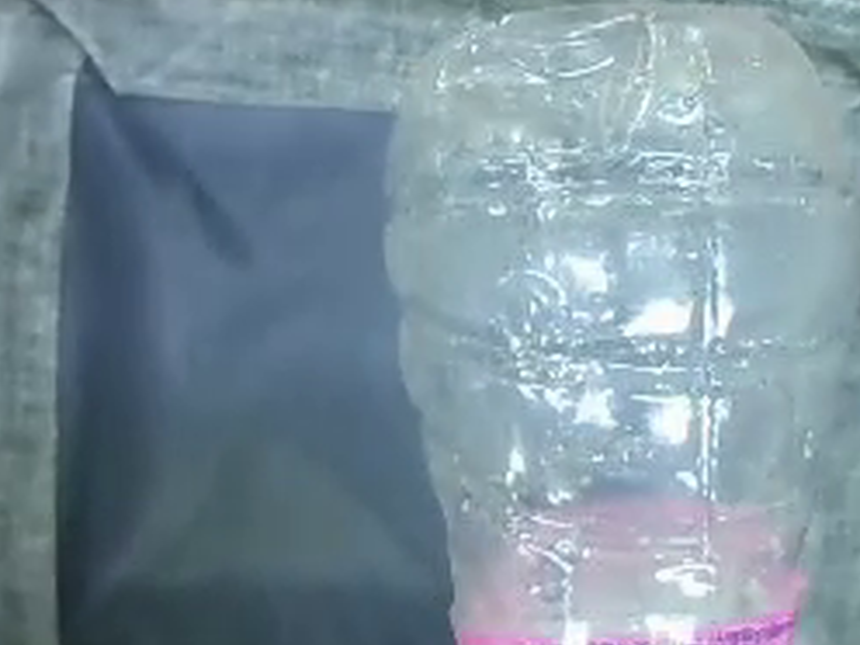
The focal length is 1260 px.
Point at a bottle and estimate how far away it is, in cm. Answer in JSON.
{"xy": [625, 230], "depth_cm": 10.8}
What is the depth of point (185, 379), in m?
0.335
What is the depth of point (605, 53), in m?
0.111
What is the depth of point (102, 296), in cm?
32.7
